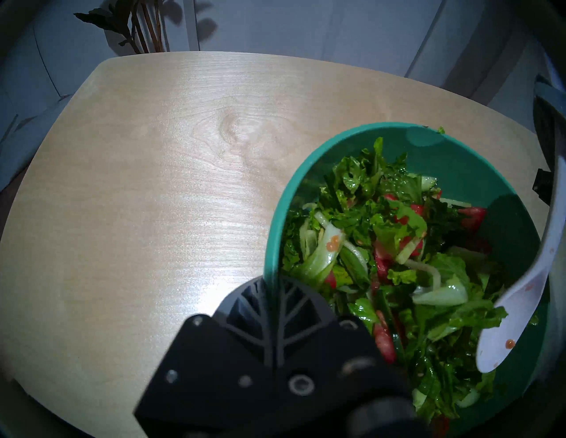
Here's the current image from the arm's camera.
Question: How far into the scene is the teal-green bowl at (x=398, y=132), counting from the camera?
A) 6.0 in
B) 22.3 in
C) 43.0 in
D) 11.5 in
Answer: A)

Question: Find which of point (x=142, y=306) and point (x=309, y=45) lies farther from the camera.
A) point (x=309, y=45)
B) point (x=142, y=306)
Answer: A)

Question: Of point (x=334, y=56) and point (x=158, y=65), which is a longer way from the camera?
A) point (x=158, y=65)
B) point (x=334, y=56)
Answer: B)

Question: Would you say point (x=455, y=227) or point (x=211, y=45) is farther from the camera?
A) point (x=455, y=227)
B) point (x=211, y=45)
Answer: B)

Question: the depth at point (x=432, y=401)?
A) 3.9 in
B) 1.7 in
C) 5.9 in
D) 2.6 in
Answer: A)

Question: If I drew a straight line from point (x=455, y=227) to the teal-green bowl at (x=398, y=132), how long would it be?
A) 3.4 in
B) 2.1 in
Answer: A)

